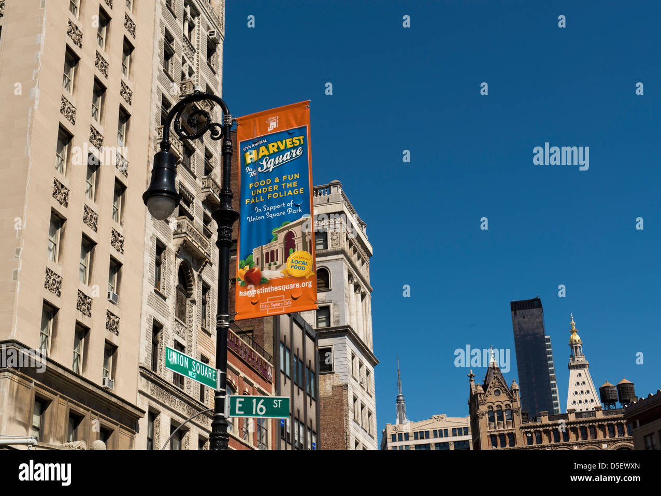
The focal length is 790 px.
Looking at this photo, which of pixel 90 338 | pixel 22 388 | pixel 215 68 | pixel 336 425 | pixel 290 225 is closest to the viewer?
pixel 290 225

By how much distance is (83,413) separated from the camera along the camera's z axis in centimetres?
3078

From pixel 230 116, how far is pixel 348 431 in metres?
63.6

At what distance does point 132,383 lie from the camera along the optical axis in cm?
3483

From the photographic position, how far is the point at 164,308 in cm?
3921

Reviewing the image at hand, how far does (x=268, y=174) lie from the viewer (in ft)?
67.1

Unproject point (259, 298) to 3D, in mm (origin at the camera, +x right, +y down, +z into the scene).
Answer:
(-1830, 1290, 20341)

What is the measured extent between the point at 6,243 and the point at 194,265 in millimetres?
15312

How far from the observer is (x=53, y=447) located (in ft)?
93.2

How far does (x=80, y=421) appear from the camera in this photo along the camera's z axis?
30674 mm

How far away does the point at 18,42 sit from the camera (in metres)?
32.2

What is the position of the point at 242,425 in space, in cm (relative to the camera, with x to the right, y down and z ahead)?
(-536, 1080, 4834)

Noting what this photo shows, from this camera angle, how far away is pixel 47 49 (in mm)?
32359

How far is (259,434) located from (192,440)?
38.4 ft

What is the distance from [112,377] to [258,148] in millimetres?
16694

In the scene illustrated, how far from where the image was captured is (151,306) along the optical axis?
37.8 meters

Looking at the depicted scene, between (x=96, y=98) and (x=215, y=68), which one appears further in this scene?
(x=215, y=68)

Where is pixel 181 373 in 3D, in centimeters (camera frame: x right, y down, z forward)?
(-276, 232, 1468)

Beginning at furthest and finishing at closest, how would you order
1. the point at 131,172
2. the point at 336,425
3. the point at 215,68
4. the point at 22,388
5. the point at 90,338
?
the point at 336,425 > the point at 215,68 > the point at 131,172 > the point at 90,338 > the point at 22,388

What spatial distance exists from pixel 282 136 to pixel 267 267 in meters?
3.55

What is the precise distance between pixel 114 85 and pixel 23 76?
265 inches

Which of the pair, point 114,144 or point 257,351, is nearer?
point 114,144

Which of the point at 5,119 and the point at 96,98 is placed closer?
the point at 5,119
